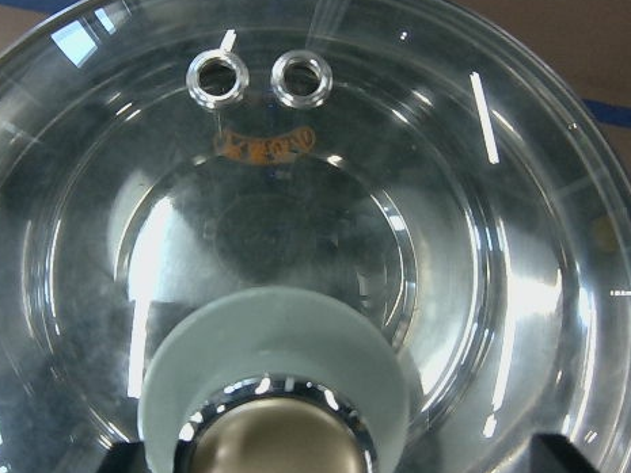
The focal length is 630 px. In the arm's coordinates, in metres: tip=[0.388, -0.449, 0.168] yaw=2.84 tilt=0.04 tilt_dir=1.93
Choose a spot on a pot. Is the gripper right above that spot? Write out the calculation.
Pot: at (394, 285)
Where the gripper would land: (334, 449)
Gap right in the image ≈ 0.032 m
Gap up in the image ≈ 0.021 m
Image right, in the arm's axes = (cos(yaw), sin(yaw)) = (cos(2.84), sin(2.84)) = (-0.955, 0.297)
Image up, in the arm's axes = (-sin(yaw), cos(yaw)) = (-0.297, -0.955)
Move = gap right × image right + gap up × image up = 0.032 × (-0.955, 0.297) + 0.021 × (-0.297, -0.955) = (-0.037, -0.011) m
Goal = tip + move = (0.388, -0.449) + (-0.037, -0.011) = (0.351, -0.460) m
Distance to move = √((-0.037)² + (-0.011)²) = 0.039 m
Lined up (within 0.02 m)? 0.039 ≥ 0.02, so no
